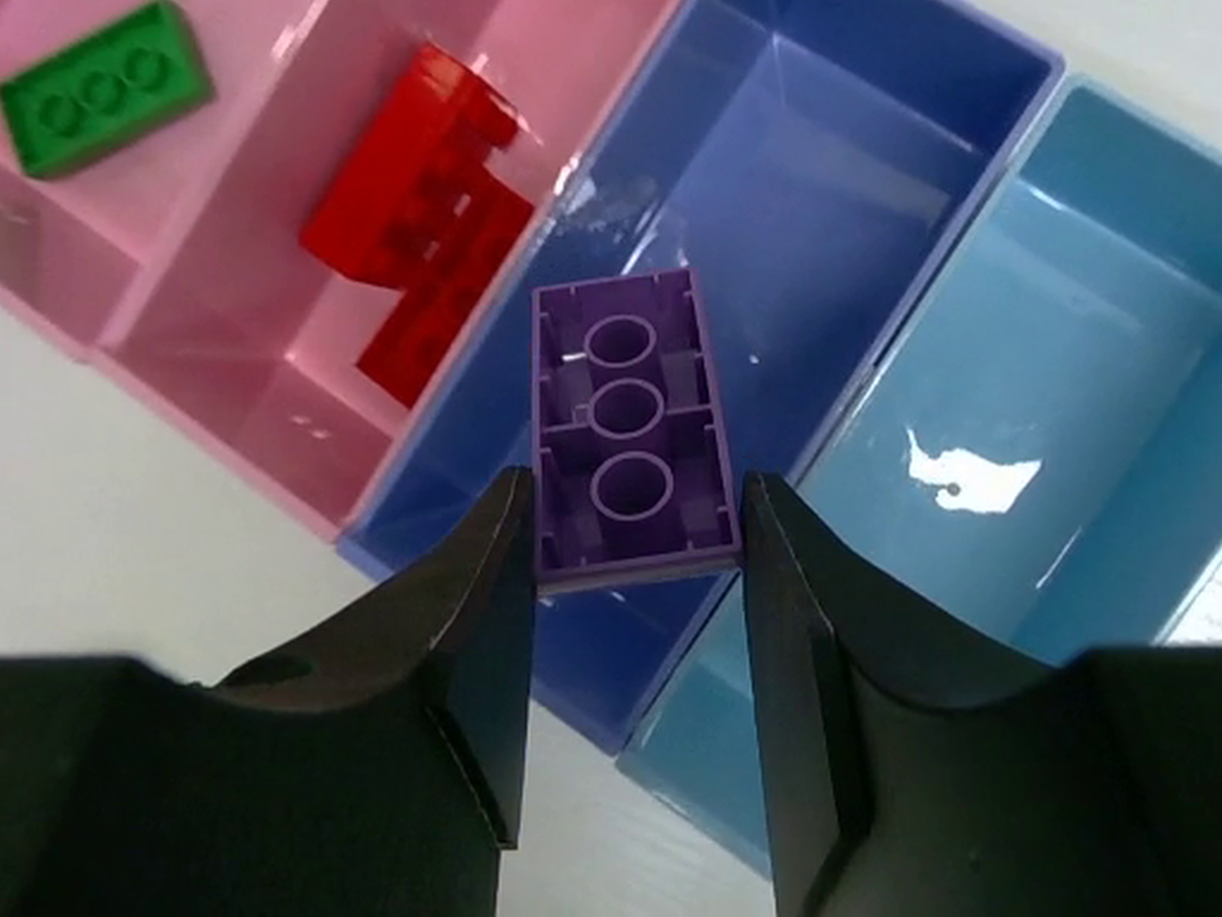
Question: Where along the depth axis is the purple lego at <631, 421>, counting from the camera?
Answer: 0.159 metres

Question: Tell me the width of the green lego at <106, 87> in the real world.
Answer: 0.034 metres

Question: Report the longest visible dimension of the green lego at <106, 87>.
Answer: 0.066 metres

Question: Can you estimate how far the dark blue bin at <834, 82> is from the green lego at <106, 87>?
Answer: 0.220 metres

